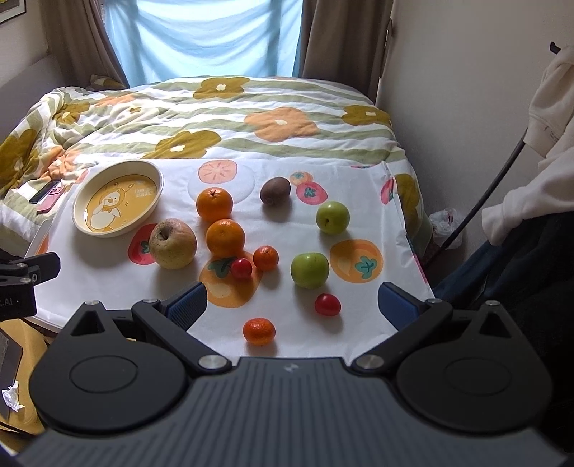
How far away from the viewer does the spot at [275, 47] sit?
1439 mm

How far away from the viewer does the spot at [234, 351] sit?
306 mm

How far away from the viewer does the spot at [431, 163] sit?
1005 mm

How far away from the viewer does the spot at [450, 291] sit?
408 mm

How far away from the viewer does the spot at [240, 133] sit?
940 mm

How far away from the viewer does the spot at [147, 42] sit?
1266 mm

